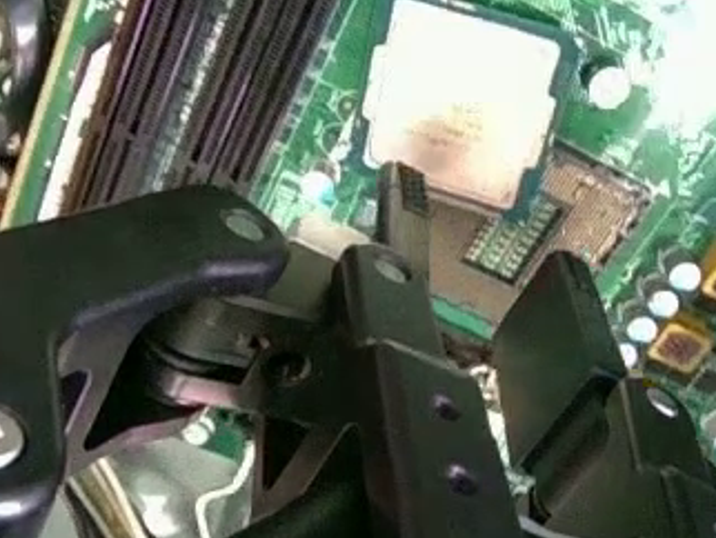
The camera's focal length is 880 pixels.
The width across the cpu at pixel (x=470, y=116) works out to 4 centimetres.
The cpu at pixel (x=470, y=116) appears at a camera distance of 16 centimetres.
